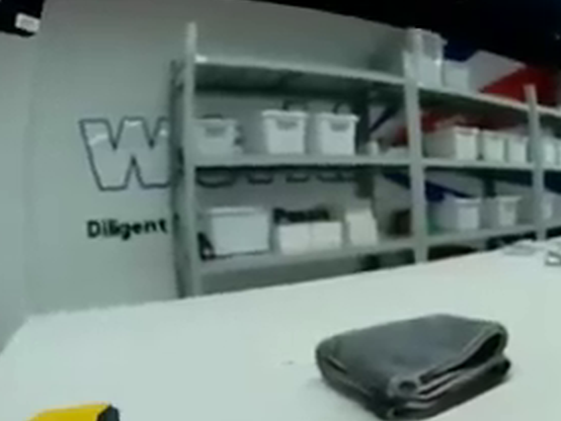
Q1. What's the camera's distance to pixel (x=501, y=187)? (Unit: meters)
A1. 3.96 m.

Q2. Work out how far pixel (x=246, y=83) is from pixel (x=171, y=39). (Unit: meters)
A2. 0.64 m.

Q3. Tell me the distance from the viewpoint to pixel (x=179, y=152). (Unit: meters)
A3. 2.63 m.

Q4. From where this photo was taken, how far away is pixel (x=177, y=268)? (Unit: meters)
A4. 2.67 m.

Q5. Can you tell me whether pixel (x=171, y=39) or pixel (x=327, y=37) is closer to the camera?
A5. Pixel (x=171, y=39).

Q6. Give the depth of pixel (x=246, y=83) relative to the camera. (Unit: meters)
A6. 2.71 m.

